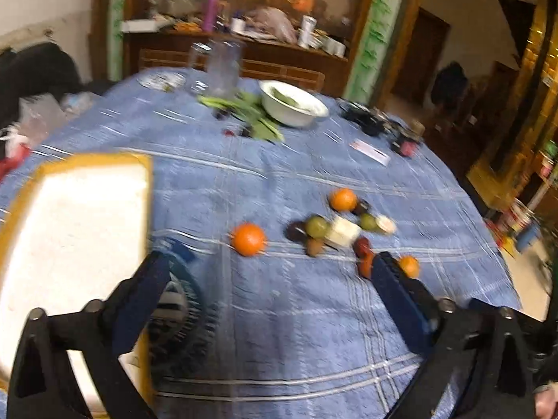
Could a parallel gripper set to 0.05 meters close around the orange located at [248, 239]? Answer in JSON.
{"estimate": true}
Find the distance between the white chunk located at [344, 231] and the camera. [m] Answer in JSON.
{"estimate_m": 0.264}
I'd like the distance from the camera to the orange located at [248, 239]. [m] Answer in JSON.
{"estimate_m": 0.239}
